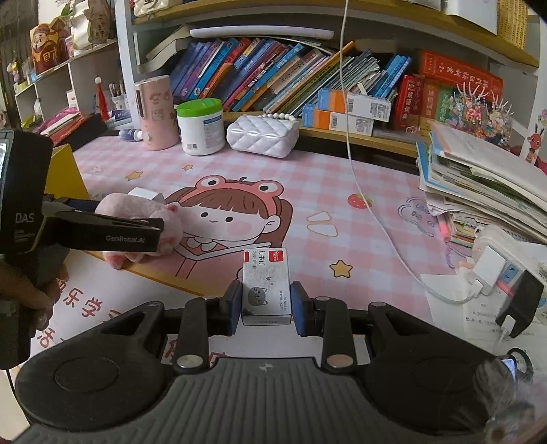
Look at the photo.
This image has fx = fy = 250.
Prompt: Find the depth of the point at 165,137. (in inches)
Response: Roughly 20.7 in.

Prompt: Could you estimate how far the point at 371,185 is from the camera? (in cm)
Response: The point at 371,185 sits about 41.1 cm away.

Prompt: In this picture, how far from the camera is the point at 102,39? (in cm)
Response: 47.1 cm, roughly.

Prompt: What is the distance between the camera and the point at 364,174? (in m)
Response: I'd say 0.436 m.

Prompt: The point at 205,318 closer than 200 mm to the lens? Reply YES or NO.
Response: YES

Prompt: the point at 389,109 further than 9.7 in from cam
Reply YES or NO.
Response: YES

